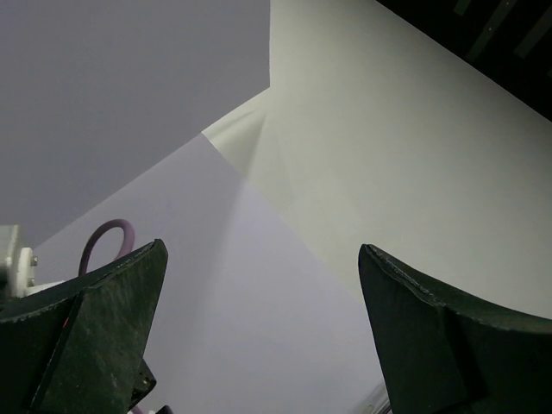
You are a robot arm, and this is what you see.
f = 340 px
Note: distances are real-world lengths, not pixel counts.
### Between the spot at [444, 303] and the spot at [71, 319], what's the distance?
The 3D distance between the spot at [444, 303] and the spot at [71, 319] comes to 9.2 centimeters.

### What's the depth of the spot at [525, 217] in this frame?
As far as I can tell, the spot at [525, 217] is 122.9 centimeters from the camera.

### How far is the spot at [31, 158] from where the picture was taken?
The depth of the spot at [31, 158] is 80.5 centimeters.

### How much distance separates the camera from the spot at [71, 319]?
The estimated depth of the spot at [71, 319] from the camera is 8.2 centimeters.

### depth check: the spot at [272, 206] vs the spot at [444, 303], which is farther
As for the spot at [272, 206] and the spot at [444, 303], the farther away is the spot at [272, 206].

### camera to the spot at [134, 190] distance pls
Along the camera's viewing axis, the spot at [134, 190] is 112.6 centimeters out.

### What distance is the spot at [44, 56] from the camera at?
The spot at [44, 56] sits 65.7 centimeters from the camera.

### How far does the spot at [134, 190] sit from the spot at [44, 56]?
As the crow flies, the spot at [44, 56] to the spot at [134, 190] is 52.6 centimeters.

